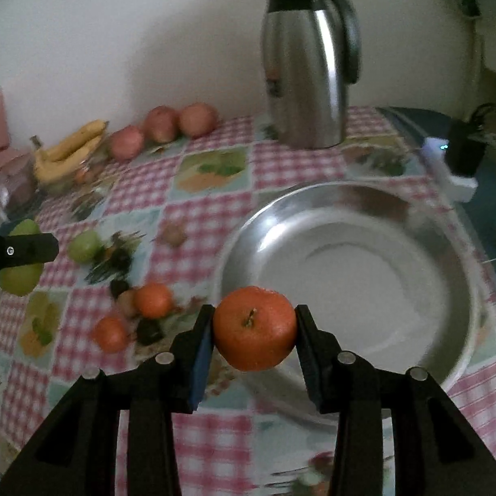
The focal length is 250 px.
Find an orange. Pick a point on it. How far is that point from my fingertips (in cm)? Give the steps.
Where the fingertips would meet: pixel (254, 316), depth ≈ 12.9 cm
Orange: pixel (254, 321), depth ≈ 9.6 cm
Ahead = object depth − fingertip depth = 9.6 − 12.9 = -3.3 cm
Right of the fingertips ≈ 0.0 cm
Down from the fingertips ≈ -0.7 cm
Total distance = √(ahead² + right² + down²) = √((-3.3)² + 0.0² + (-0.7)²) = 3.4 cm
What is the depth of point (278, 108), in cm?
32.0
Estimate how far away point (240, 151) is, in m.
0.368
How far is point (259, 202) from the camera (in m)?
0.292
